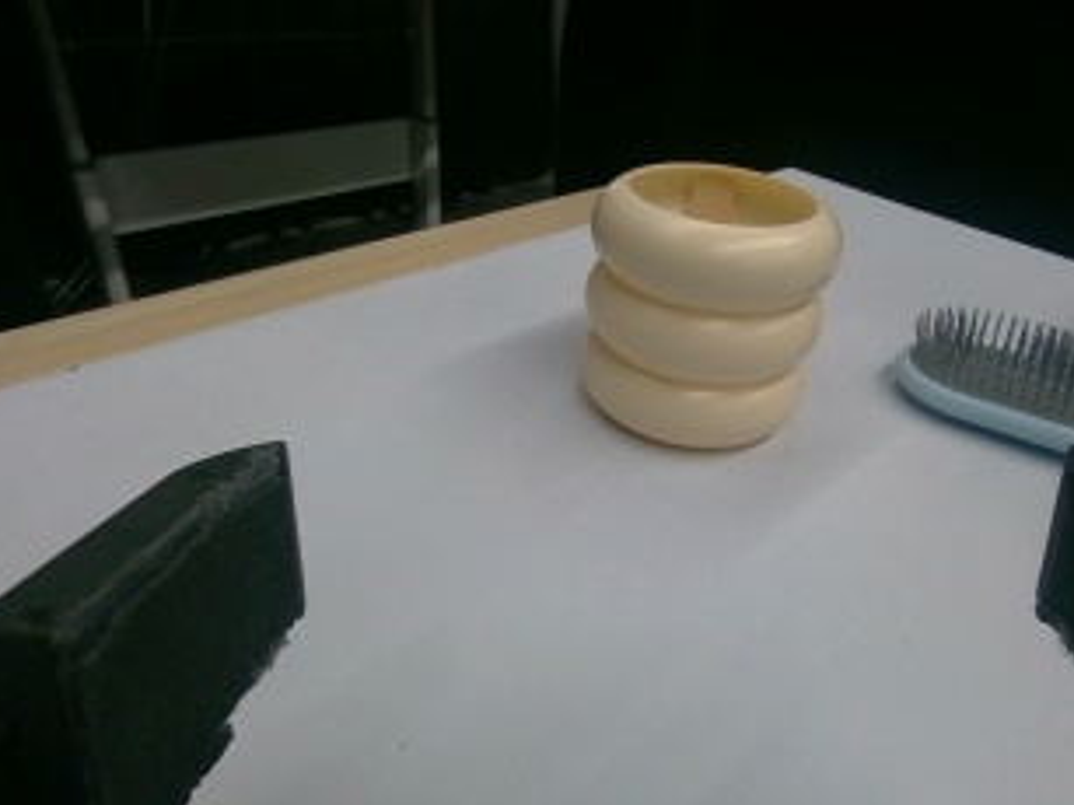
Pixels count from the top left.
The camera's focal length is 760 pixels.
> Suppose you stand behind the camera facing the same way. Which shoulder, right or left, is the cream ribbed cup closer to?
right
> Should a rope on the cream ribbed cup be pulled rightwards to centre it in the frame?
no
